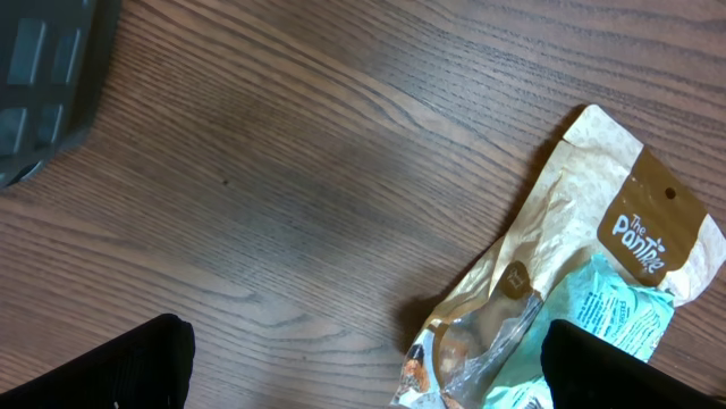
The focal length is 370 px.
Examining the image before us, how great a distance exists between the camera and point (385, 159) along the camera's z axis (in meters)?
0.230

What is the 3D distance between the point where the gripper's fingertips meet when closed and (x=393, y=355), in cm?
19.1

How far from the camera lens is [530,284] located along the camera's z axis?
0.693ft

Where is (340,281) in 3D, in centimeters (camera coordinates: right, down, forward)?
(-1.6, 5.2, 25.2)

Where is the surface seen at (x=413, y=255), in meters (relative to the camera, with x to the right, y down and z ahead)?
(0.033, 0.033, 0.247)

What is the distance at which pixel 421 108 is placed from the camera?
0.221m

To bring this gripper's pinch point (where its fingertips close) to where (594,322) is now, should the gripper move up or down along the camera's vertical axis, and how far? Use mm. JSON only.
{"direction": "down", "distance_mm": 28}

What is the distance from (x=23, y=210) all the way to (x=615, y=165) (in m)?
0.370

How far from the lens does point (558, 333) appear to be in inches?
3.48

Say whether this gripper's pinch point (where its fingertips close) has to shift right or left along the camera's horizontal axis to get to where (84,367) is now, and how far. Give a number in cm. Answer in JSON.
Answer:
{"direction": "left", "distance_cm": 4.9}

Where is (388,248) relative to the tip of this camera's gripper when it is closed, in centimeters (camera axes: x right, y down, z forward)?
(1.7, -0.5, 15.1)

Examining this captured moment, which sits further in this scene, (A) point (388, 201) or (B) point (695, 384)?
(B) point (695, 384)

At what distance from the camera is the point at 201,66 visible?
213mm

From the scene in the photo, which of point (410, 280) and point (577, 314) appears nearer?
point (577, 314)

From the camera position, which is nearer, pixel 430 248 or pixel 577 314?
pixel 577 314

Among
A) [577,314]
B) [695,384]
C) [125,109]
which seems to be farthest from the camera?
[695,384]

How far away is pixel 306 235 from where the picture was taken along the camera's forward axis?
9.56 inches

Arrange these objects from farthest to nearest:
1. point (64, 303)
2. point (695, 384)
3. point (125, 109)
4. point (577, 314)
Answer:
point (695, 384) → point (64, 303) → point (125, 109) → point (577, 314)

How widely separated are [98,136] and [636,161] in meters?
0.328

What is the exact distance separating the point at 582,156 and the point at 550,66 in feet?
0.184

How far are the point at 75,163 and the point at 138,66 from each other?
7.5 centimetres

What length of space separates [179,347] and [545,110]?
224 mm

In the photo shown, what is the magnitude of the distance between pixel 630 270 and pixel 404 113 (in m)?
0.161

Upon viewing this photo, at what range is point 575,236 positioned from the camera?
20.6cm

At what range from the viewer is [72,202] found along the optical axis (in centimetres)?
23.5

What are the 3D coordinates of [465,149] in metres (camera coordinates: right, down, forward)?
(0.063, -0.035, 0.228)

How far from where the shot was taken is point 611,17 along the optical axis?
8.23 inches
